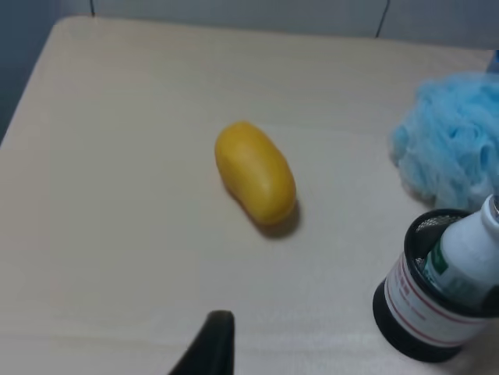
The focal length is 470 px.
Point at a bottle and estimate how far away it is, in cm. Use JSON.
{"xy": [466, 258], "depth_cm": 31.7}
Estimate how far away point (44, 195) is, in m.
0.448
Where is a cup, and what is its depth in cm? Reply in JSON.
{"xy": [433, 301], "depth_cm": 32.5}
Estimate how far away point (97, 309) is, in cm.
38.5
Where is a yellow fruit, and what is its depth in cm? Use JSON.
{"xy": [256, 173], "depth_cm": 42.5}
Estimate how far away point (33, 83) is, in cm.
53.9
